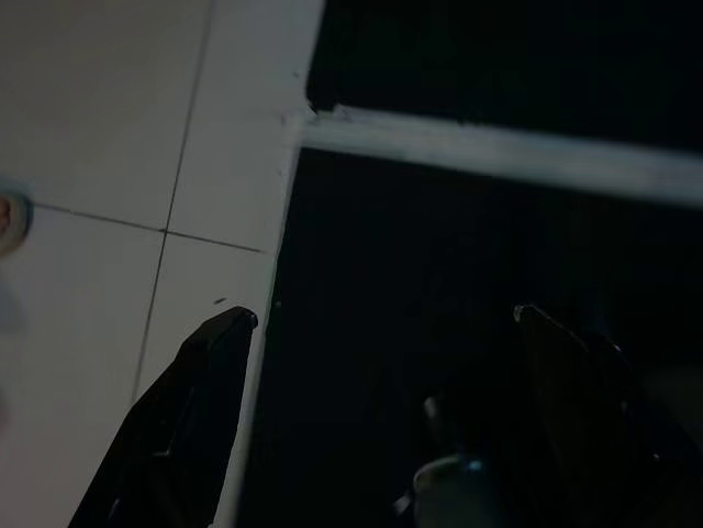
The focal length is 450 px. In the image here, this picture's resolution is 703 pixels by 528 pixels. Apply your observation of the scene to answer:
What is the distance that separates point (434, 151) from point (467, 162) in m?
0.038

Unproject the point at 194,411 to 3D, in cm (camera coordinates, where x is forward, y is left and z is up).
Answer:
(7.5, 2.8, -2.7)

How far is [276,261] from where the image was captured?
1.725ft

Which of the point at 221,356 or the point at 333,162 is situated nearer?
the point at 221,356

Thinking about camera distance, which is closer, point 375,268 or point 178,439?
point 178,439

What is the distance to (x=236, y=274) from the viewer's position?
1.751 ft

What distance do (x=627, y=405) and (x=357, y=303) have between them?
1.411 feet

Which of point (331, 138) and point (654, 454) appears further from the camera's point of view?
point (331, 138)

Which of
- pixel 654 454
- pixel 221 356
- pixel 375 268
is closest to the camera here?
pixel 654 454

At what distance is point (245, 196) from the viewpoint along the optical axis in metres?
0.542

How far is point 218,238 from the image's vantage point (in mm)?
544

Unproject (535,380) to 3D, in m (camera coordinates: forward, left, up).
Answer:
(0.106, -0.043, -0.030)

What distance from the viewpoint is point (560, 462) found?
8.6 centimetres

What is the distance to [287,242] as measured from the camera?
52.6cm

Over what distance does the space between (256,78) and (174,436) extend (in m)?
0.551

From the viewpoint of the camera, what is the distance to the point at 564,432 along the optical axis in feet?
0.281

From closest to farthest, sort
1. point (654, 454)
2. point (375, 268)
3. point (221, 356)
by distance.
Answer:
point (654, 454), point (221, 356), point (375, 268)

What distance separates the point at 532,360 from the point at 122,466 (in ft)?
0.291

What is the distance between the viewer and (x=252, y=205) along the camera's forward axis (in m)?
0.539

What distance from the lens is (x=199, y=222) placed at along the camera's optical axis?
1.817ft

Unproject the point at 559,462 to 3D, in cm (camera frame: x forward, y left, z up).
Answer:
(8.7, -4.0, -4.1)

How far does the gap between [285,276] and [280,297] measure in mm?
25
